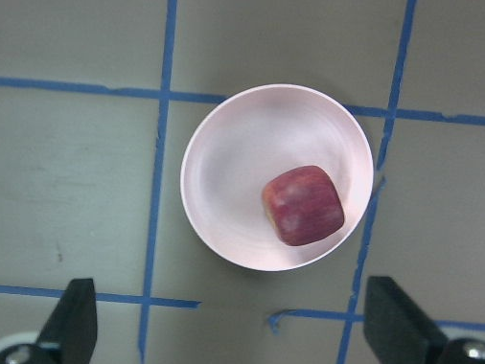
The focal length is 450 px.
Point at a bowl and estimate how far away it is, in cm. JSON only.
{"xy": [272, 129], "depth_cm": 41.2}
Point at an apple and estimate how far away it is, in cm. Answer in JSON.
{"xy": [302, 206], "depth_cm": 39.5}
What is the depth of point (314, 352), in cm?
45.5
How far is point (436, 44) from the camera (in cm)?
38.1
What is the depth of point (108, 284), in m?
0.441
